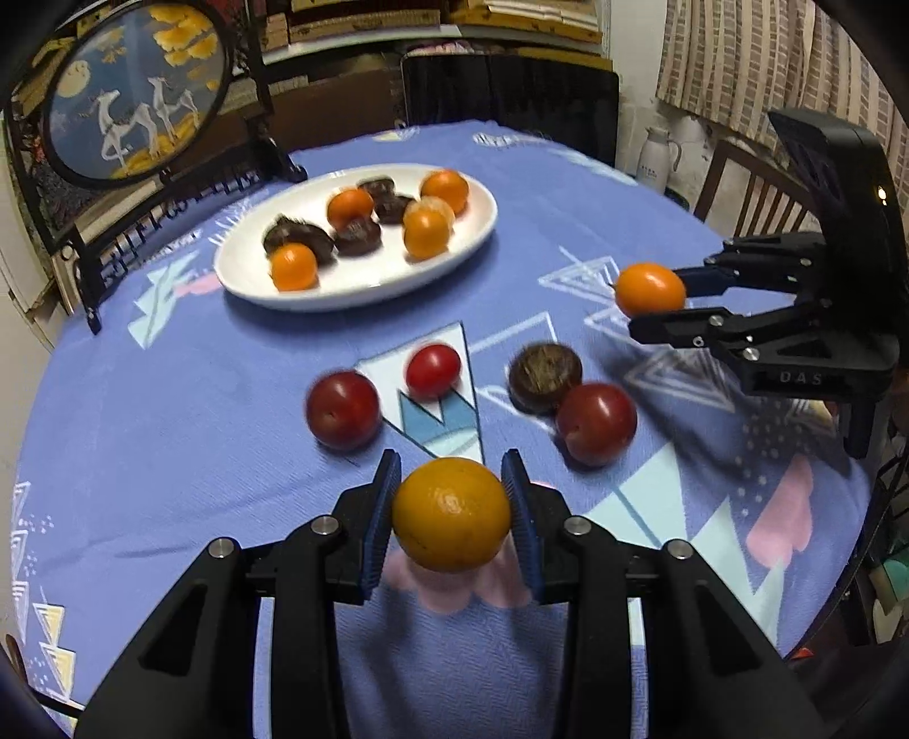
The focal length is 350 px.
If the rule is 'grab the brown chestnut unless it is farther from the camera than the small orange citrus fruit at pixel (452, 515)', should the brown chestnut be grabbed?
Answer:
no
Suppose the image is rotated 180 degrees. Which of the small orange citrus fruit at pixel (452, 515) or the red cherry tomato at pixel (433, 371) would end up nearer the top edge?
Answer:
the small orange citrus fruit
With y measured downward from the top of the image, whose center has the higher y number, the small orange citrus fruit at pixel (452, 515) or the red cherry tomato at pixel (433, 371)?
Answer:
the small orange citrus fruit
